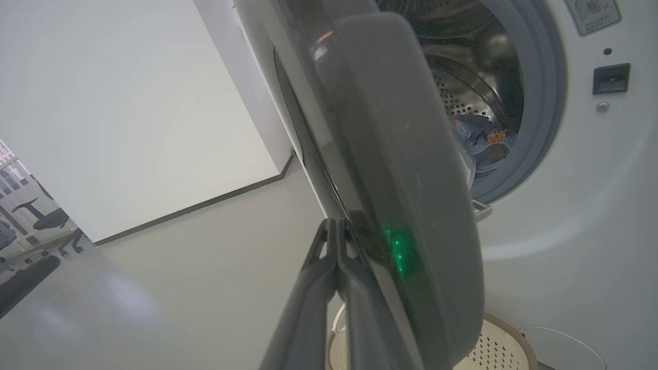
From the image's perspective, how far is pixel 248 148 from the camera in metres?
1.68

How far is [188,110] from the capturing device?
4.941ft

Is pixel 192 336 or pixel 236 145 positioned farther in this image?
pixel 236 145

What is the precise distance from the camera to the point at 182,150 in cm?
164.6

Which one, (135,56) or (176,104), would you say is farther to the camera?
(176,104)

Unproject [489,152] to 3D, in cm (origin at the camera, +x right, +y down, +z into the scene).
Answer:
(23.7, -7.7, 36.3)

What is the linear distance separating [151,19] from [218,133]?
0.64m

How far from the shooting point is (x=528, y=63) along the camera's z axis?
223 millimetres

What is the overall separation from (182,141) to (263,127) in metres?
0.53

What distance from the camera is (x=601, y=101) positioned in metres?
0.20

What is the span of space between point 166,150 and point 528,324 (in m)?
1.92

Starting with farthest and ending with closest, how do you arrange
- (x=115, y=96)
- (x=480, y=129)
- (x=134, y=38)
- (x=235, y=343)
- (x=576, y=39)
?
(x=115, y=96)
(x=134, y=38)
(x=235, y=343)
(x=480, y=129)
(x=576, y=39)

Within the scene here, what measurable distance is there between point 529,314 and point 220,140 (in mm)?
1717

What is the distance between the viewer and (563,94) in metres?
0.22

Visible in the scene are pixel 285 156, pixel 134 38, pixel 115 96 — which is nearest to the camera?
pixel 134 38

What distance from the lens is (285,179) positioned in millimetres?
1830

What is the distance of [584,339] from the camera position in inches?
12.69

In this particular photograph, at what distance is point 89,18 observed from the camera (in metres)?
1.11

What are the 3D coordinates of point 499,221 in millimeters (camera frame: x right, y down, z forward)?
(236, 23, 337)

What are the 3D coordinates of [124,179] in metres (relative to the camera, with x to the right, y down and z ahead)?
(-1.371, -0.173, 1.678)

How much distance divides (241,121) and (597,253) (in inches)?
65.98

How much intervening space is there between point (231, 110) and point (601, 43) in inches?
63.31

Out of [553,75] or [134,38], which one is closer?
[553,75]
